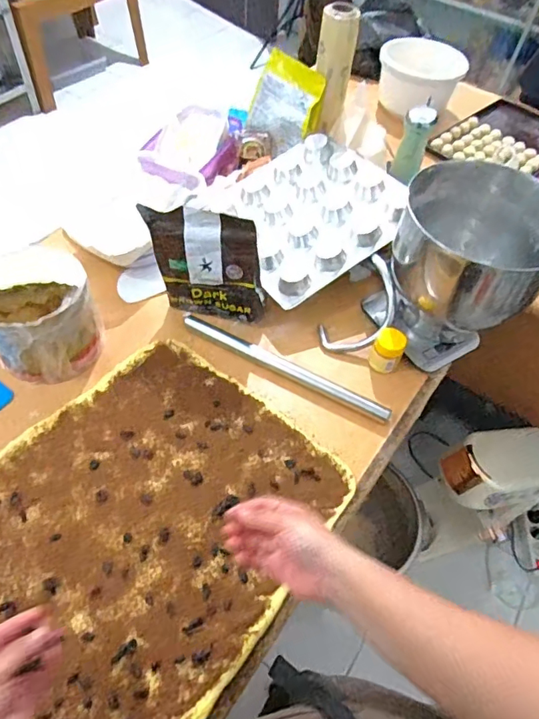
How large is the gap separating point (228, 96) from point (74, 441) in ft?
6.41

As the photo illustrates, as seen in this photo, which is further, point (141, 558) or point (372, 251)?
point (372, 251)

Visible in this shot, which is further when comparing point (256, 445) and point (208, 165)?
point (208, 165)

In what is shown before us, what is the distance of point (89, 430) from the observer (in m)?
0.69

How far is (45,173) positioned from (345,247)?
170.4 cm

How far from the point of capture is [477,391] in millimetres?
1429

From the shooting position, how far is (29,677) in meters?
0.41

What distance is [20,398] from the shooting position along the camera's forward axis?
72.9 cm

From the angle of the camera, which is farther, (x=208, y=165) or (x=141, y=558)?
(x=208, y=165)

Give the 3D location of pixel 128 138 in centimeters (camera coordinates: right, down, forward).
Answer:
(-57.3, -89.9, 204.3)

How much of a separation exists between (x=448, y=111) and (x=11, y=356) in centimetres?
109.7

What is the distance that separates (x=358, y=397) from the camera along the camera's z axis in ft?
2.46

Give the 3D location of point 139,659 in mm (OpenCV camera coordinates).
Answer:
(-139, 321, 537)

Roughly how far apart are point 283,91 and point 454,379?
916 millimetres

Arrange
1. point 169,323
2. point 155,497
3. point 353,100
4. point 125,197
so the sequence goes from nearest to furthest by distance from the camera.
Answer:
point 155,497
point 169,323
point 353,100
point 125,197

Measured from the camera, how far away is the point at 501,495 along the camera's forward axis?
1018mm

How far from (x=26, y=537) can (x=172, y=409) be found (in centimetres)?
24.0

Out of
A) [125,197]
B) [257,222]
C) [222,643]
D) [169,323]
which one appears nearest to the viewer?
[222,643]

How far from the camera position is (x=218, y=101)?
2.17m

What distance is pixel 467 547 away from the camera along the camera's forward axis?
1298mm

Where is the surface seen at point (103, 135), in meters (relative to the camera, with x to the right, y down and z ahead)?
(-0.679, -0.917, 2.060)

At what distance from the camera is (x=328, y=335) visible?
0.83 metres

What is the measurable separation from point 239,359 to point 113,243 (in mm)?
1465
